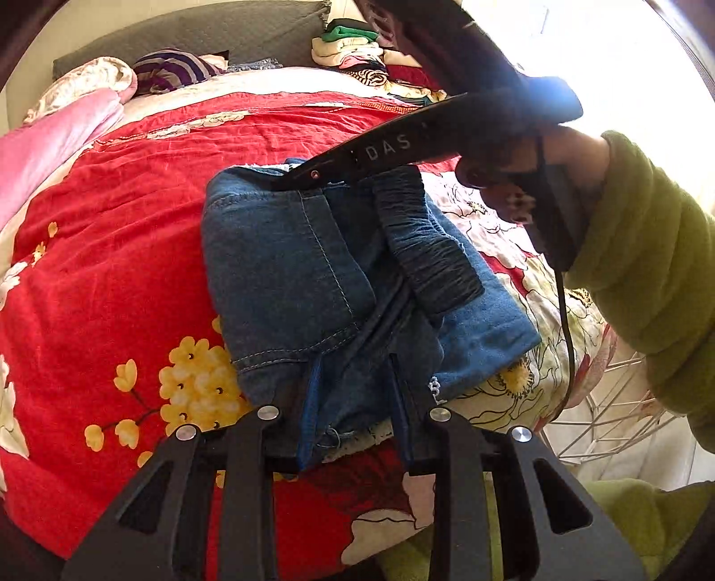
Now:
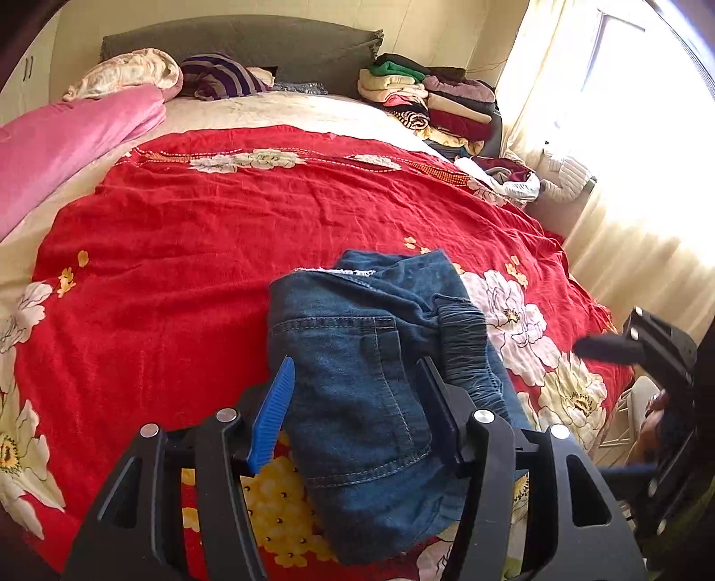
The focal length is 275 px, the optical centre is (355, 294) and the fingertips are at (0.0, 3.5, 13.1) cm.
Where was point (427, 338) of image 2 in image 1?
[361, 205]
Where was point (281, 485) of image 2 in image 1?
[214, 377]
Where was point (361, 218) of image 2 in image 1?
[308, 142]
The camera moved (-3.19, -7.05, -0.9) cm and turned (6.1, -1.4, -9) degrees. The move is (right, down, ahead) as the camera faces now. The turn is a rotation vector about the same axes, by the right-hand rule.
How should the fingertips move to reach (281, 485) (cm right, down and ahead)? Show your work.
Match in image 1: (214, 377)
Lens distortion: too large to triangulate
Depth ≈ 13.1 cm
Right of the camera ≈ -4.4 cm
Down from the camera ≈ 11.4 cm
From the fingertips = (right, down, depth) − fingertips = (-4.4, 11.4, 13.1) − (0.0, 3.5, 13.1) = (-4.4, 7.9, 0.0) cm
Would closing now pinch that exact spot? no
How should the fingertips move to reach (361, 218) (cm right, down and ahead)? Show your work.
Match in image 1: (308, 142)
Lens distortion: too large to triangulate
Depth ≈ 34.1 cm
Right of the camera ≈ 0.8 cm
Down from the camera ≈ -9.7 cm
From the fingertips = (right, down, depth) − fingertips = (0.8, -9.7, 34.1) − (0.0, 3.5, 13.1) = (0.8, -13.2, 21.0) cm
Would closing now pinch that exact spot? no
